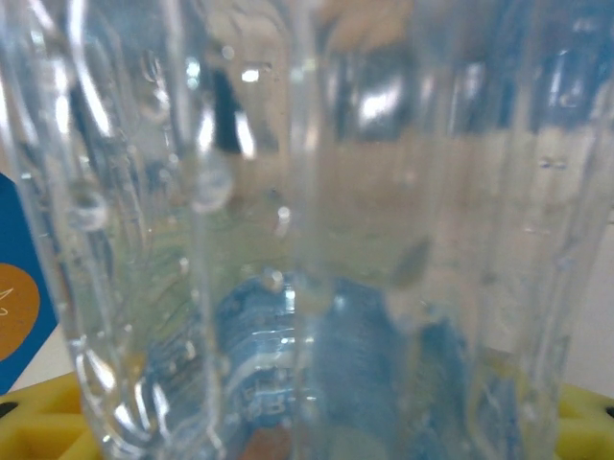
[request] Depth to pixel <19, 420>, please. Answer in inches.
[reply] 2.3 in
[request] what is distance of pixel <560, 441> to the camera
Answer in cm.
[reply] 5.9 cm
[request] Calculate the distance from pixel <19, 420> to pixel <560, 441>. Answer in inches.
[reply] 3.4 in
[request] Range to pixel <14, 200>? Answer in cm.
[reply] 59.6 cm
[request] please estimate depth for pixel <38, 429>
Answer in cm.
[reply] 5.7 cm
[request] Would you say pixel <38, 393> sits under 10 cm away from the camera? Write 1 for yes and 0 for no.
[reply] 1
